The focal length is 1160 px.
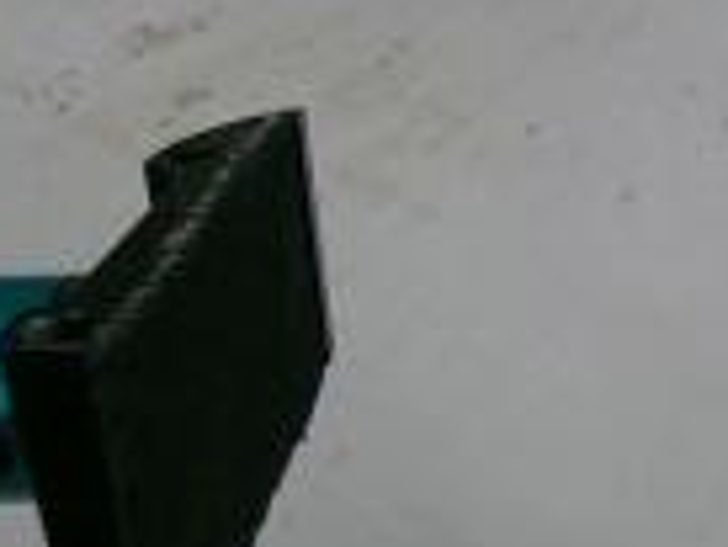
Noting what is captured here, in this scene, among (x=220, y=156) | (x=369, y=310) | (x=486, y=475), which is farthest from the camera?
(x=369, y=310)

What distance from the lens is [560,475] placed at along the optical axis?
19.4 centimetres

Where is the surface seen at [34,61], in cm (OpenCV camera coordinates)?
(-7.9, -5.3, 31.2)

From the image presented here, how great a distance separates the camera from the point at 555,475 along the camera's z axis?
0.637ft

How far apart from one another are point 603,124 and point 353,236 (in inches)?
2.41

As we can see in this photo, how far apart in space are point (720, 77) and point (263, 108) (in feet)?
0.351

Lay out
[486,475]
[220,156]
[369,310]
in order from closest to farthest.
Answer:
[220,156], [486,475], [369,310]

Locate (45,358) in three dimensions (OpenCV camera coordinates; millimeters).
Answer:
(-18, 5, 76)

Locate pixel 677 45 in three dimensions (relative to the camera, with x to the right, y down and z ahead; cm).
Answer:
(7.5, -5.5, 26.9)

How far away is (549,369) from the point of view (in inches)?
8.26

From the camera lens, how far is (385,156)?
261 millimetres

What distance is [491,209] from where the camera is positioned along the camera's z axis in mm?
243

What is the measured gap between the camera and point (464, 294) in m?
0.227

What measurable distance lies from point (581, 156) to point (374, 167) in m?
0.045

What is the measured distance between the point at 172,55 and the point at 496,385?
0.454 feet

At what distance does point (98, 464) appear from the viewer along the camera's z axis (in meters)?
0.077

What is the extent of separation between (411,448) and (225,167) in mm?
117

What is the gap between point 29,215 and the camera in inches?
10.59

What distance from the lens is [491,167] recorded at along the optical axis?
251mm

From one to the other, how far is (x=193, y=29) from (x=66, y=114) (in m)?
0.040

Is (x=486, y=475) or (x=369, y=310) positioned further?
(x=369, y=310)
